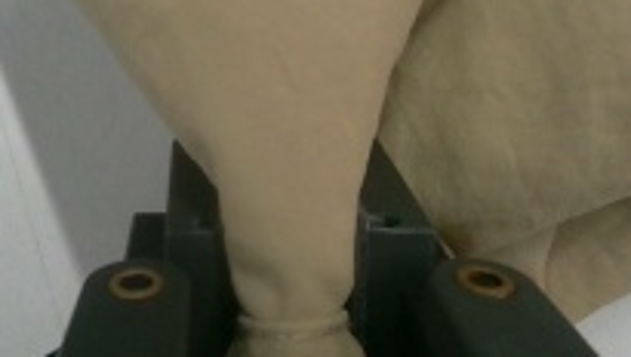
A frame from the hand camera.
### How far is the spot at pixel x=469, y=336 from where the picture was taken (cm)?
Approximately 6.7 centimeters.

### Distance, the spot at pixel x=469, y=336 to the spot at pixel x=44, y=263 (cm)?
Approximately 9.1 centimeters.

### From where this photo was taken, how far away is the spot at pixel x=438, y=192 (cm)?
Approximately 10.8 centimeters.

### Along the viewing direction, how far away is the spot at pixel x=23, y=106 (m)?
Approximately 0.137 meters.

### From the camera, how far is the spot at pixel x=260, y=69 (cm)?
Approximately 8.3 centimeters.

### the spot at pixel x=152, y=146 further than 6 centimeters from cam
Yep.

